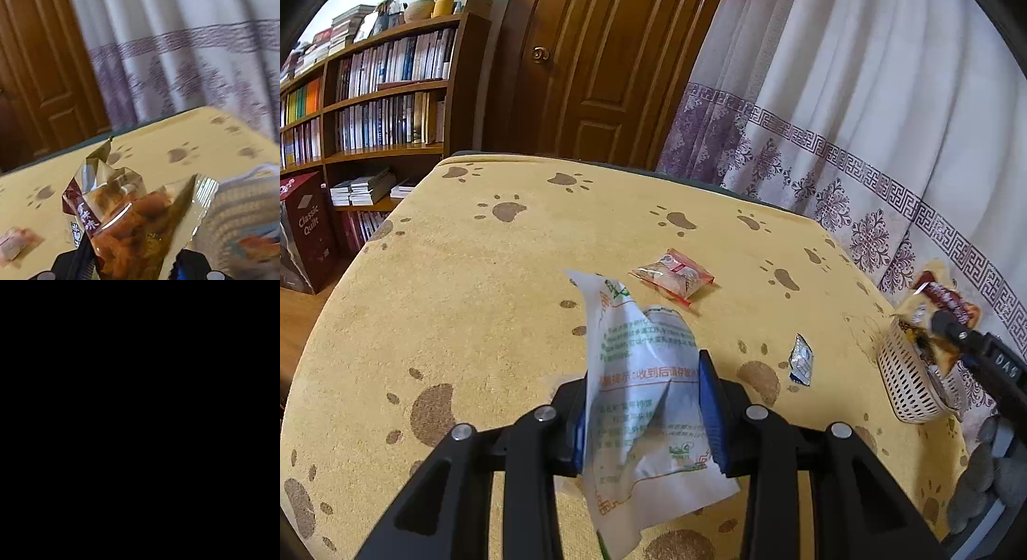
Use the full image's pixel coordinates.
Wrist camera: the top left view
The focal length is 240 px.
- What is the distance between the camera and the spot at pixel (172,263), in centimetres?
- It's roughly 8.5 centimetres from the lens.
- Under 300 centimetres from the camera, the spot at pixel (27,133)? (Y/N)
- Y
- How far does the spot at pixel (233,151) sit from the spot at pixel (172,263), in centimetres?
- Just about 33.3 centimetres.
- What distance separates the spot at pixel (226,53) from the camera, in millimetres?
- The depth is 421 millimetres.
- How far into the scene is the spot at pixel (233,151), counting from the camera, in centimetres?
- Roughly 38.2 centimetres from the viewpoint.
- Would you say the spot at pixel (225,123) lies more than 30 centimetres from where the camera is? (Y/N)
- Y
